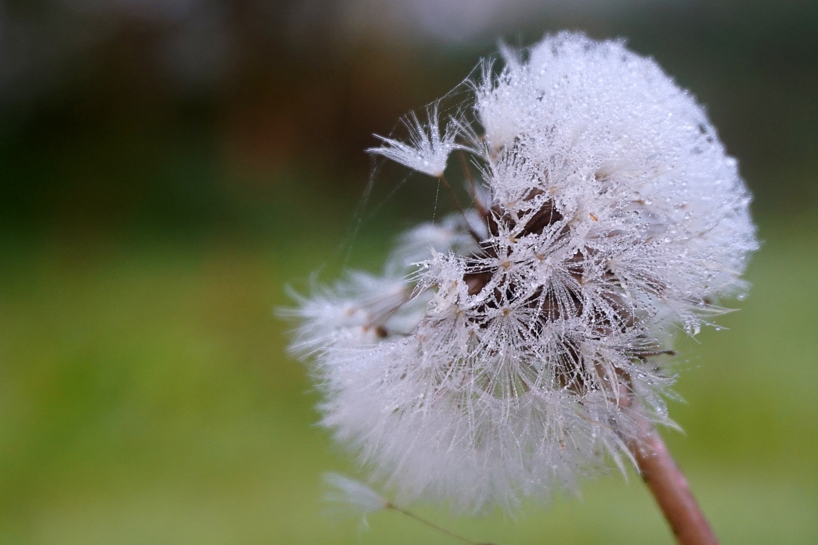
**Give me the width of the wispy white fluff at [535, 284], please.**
4.0 centimetres.

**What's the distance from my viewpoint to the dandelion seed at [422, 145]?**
8.2 centimetres.

